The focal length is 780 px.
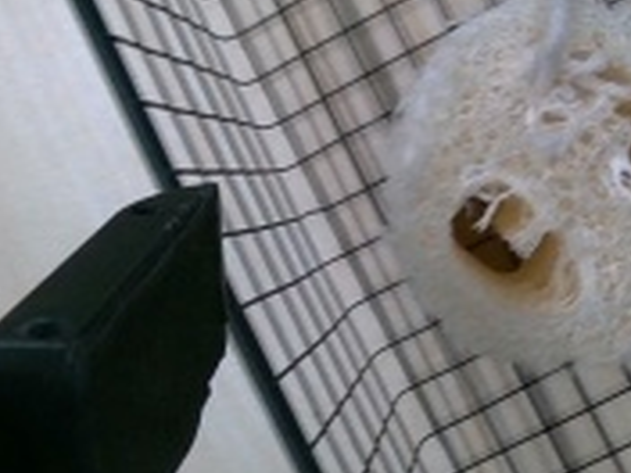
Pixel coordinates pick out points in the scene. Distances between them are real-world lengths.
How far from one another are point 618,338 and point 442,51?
0.182 ft

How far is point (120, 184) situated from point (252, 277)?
45 millimetres

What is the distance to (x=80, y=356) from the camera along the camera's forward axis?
6.8 cm

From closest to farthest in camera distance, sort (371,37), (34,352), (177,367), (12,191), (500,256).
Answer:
1. (34,352)
2. (177,367)
3. (500,256)
4. (371,37)
5. (12,191)

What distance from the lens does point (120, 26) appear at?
222 millimetres

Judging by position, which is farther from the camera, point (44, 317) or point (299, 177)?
point (299, 177)

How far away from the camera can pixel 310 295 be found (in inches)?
8.49

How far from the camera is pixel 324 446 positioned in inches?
8.58

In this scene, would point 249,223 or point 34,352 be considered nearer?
point 34,352

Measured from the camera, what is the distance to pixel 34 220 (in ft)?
0.757

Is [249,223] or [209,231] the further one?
[249,223]

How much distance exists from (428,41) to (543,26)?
0.302ft

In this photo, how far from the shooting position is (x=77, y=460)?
7.1 centimetres

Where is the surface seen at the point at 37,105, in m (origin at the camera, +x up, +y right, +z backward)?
(0.037, -0.076, -0.228)

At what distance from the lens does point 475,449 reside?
209mm

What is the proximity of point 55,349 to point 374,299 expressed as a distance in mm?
149

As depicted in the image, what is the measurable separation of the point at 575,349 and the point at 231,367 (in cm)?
11.6

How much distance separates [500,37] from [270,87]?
107 millimetres

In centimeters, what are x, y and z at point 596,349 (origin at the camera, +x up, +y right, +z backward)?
(-1.9, 4.7, -12.6)

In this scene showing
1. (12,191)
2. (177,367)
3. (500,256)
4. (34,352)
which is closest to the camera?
(34,352)

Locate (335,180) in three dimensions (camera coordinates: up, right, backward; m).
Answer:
(0.015, 0.006, -0.211)

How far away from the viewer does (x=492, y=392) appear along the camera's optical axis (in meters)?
0.206

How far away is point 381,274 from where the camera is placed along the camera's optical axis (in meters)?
0.211
